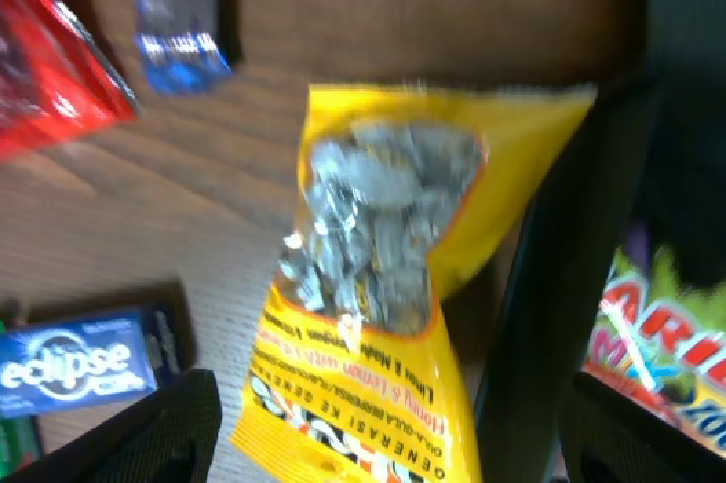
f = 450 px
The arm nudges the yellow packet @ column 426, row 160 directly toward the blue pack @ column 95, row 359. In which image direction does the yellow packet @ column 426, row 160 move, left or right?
left
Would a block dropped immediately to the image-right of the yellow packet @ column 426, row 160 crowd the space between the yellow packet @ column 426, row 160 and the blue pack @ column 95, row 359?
no
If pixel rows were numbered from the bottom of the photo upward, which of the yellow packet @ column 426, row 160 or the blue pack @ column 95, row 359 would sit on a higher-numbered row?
the yellow packet
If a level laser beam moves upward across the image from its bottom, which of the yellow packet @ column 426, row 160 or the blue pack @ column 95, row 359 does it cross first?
the blue pack
